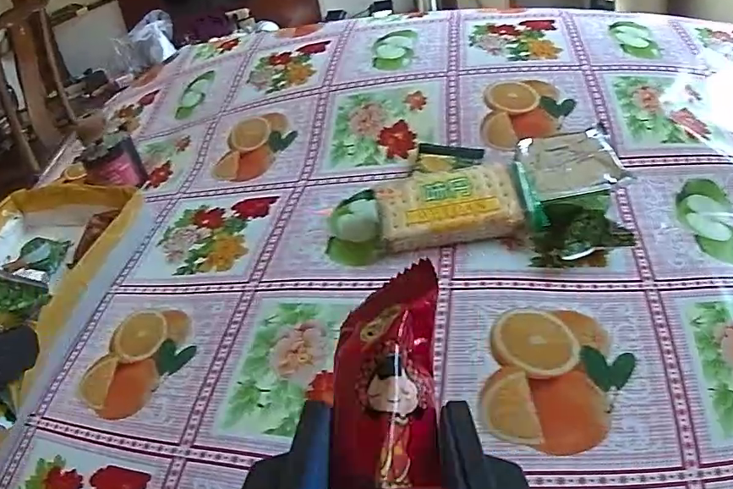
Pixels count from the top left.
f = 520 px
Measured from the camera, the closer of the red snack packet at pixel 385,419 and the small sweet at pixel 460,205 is the red snack packet.
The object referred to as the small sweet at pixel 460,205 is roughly 8.7 cm long.
